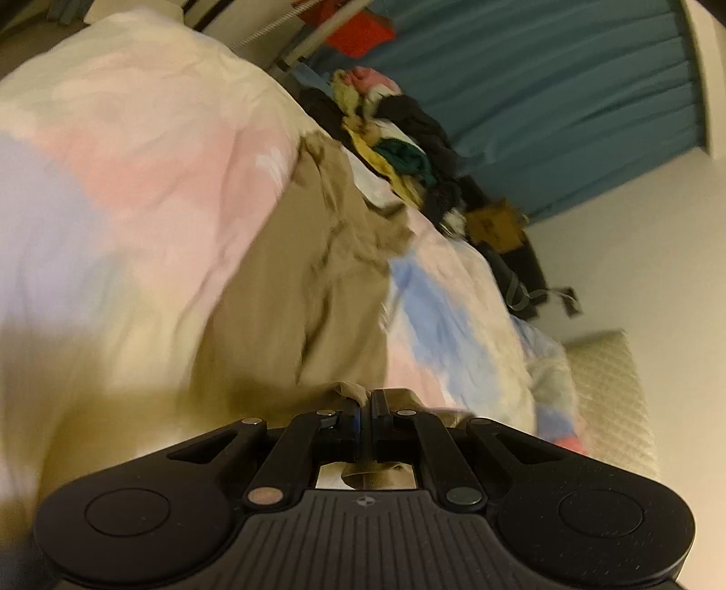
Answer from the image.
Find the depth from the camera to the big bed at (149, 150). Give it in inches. 11.2in
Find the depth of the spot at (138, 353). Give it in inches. 9.1in
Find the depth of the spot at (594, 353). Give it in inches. 56.7in
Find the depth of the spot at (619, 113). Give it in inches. 50.2in
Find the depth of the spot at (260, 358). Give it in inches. 12.5in
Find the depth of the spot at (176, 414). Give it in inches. 9.6in
